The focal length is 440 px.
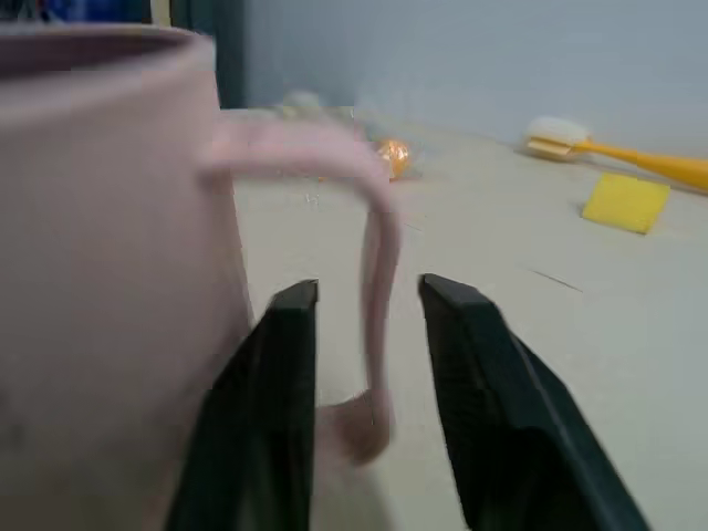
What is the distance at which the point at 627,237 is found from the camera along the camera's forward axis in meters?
0.298

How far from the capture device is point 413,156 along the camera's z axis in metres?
0.482

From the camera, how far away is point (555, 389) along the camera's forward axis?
0.062 metres

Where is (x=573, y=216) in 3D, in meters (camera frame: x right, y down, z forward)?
(0.174, -0.037, 0.331)

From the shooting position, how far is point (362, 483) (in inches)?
4.15

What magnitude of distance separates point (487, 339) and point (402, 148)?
0.351 m

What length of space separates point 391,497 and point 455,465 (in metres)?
0.038

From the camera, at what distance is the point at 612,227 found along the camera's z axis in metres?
0.325

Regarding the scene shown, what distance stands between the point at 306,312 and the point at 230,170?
0.089ft

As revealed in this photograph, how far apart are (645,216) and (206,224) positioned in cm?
35.6

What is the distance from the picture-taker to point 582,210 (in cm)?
34.6

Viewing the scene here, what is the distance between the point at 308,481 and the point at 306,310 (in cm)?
2.8

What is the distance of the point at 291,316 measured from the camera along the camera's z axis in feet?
0.249

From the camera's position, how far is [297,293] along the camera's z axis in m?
0.086

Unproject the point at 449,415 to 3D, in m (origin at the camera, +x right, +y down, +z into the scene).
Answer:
(0.018, 0.026, 0.075)

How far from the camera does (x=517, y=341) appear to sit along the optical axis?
68mm

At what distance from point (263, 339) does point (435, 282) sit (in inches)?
1.47

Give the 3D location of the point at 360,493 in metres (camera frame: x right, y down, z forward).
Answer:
(0.003, 0.055, 0.105)
